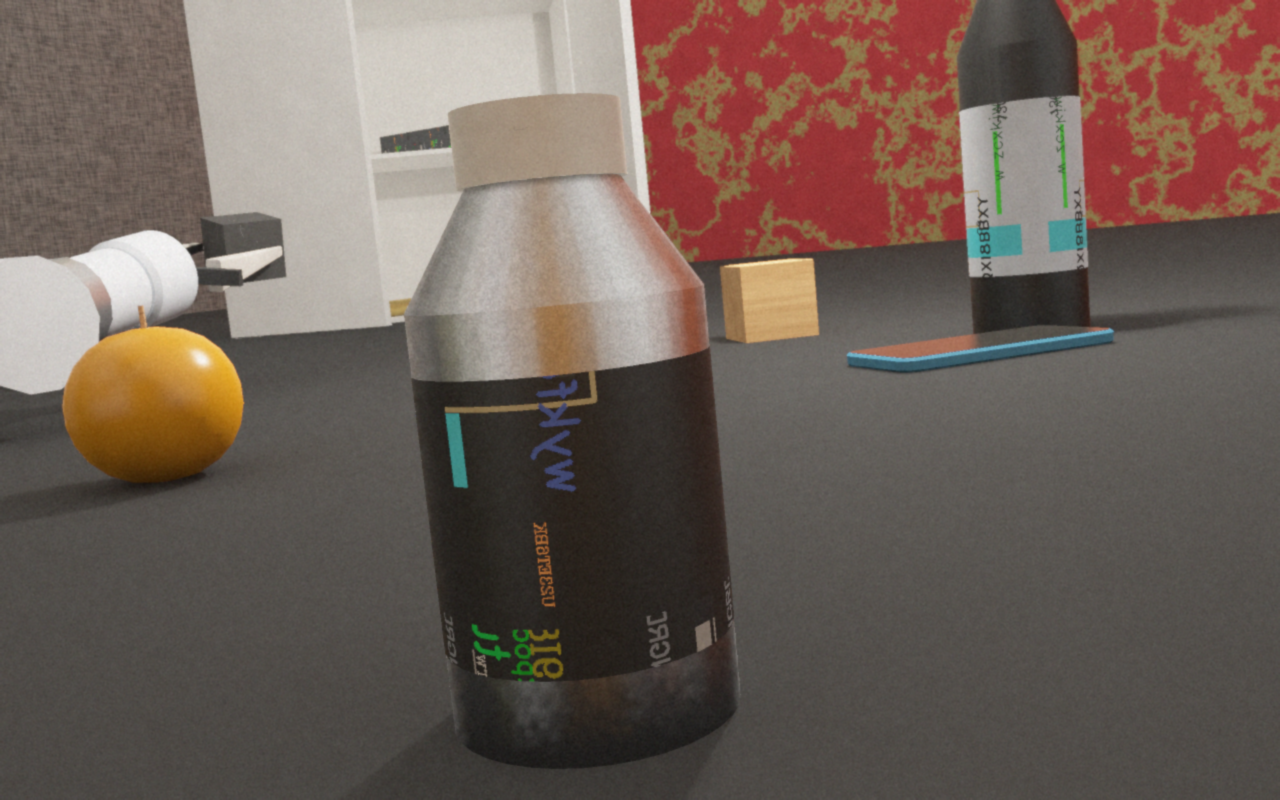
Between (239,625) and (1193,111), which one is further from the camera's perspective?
(1193,111)

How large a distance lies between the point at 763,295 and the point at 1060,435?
1.617ft

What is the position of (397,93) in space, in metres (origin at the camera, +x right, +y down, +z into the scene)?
(-0.422, -0.533, 2.057)

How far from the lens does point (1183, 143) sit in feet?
10.739

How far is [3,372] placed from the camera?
2.321 feet

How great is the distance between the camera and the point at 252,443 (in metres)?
0.620

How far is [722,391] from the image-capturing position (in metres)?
0.643

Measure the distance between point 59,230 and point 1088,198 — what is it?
3095 mm

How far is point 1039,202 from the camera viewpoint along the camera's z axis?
75.6cm

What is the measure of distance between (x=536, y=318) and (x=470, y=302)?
1.2cm

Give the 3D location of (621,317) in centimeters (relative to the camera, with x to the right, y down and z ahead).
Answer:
(-0.3, -1.3, 18.6)

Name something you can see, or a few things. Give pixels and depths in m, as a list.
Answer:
- bottle (569, 450): 0.186 m

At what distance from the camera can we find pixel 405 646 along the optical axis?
0.264 m

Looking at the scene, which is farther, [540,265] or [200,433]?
[200,433]

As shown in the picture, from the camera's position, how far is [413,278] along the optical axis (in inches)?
82.56

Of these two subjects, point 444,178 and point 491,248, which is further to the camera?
point 444,178

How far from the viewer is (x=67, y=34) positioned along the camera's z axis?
3645 mm

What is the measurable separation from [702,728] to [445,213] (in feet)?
6.440
